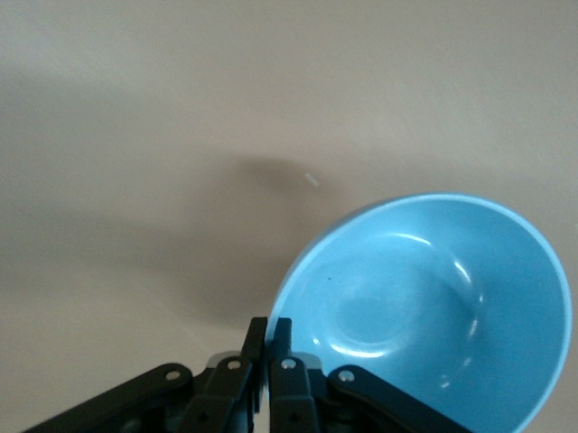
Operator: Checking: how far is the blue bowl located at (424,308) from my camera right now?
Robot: It's about 18.9 cm away.
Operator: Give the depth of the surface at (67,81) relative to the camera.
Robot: 21.5 cm, roughly.
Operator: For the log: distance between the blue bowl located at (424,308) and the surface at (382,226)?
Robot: The distance is about 5.4 cm.
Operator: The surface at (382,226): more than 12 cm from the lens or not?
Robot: yes
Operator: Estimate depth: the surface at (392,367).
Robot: 19.2 cm, roughly.
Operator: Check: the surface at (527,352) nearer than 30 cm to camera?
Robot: yes
